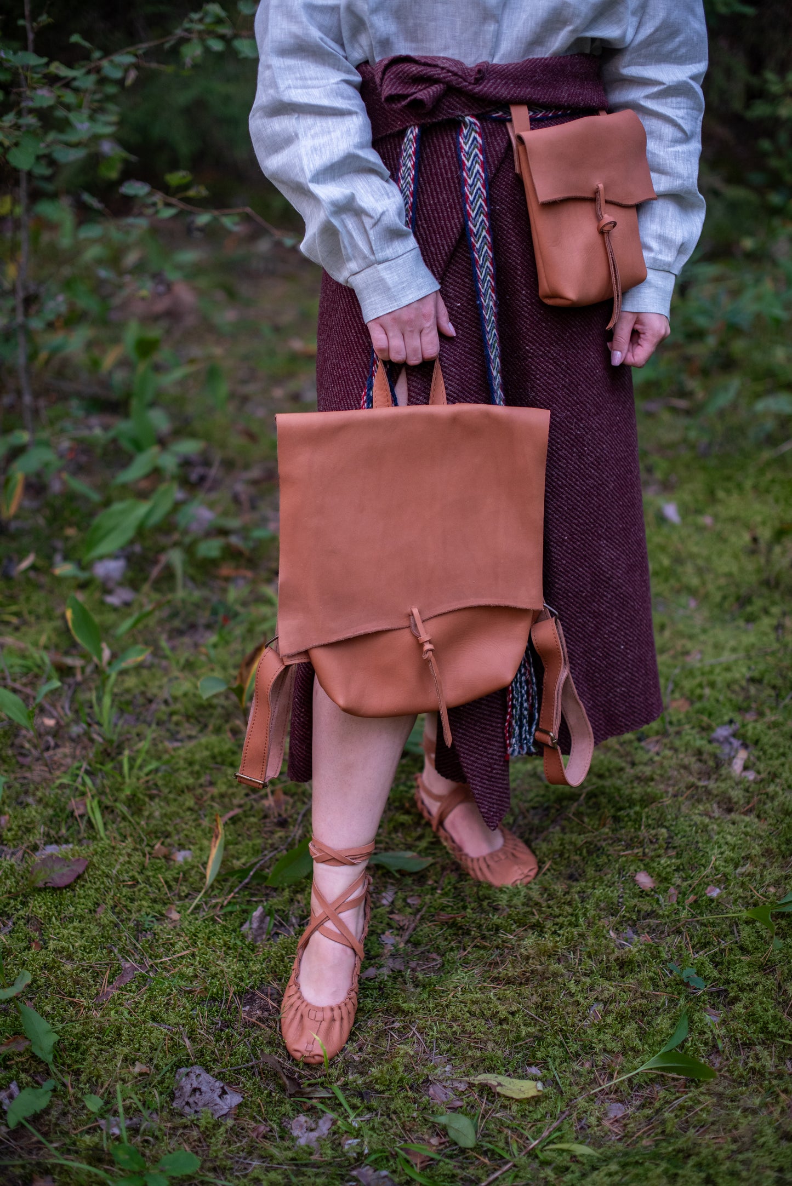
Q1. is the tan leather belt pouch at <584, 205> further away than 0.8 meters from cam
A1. Yes

